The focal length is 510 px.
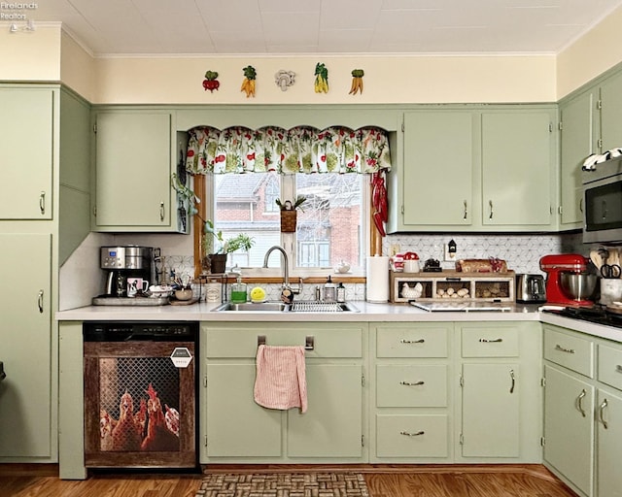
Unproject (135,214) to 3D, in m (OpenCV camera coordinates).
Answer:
(-1.10, -0.22, 3.19)

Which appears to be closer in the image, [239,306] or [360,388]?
[360,388]

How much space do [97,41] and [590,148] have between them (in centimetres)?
290

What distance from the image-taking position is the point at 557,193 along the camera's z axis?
3.17m

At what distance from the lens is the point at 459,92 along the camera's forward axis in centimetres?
320

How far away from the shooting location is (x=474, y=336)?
280cm

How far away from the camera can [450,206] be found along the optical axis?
3.20m

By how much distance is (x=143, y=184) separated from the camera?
3.18 meters

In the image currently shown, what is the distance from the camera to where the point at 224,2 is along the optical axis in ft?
8.46

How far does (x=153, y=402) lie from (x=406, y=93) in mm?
2369

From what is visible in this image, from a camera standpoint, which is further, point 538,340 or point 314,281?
point 314,281

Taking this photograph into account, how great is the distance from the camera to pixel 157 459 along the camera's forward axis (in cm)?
277

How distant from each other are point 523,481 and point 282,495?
1.30 m

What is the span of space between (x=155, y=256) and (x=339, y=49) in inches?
71.6

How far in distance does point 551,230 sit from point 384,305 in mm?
1140

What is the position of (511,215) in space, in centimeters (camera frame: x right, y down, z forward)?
(126, -20, 320)

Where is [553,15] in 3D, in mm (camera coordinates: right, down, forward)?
(1290, -1243, 2709)

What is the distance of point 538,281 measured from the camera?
3.31 m

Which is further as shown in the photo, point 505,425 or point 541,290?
point 541,290

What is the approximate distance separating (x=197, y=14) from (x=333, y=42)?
2.68 ft

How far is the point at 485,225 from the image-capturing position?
320 cm
